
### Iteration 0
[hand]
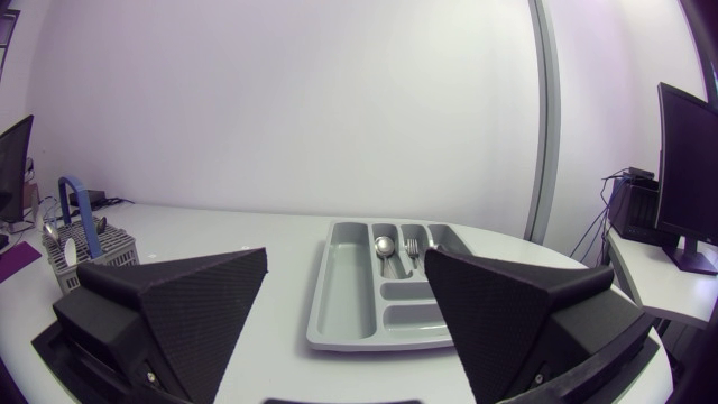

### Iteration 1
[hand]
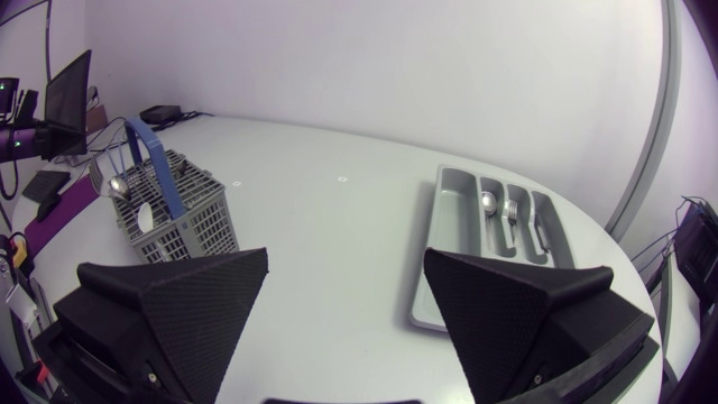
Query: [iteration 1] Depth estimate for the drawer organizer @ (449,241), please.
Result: 40.5 cm
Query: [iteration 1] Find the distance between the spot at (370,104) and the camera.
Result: 73.6 cm
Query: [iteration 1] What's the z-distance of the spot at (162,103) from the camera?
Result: 102.8 cm
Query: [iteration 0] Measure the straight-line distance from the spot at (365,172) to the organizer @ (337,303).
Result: 49.4 cm
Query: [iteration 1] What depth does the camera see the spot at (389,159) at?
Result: 65.6 cm
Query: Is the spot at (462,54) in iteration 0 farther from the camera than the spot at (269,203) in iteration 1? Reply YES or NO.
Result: YES
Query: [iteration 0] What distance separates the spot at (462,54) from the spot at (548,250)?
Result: 67.4 cm
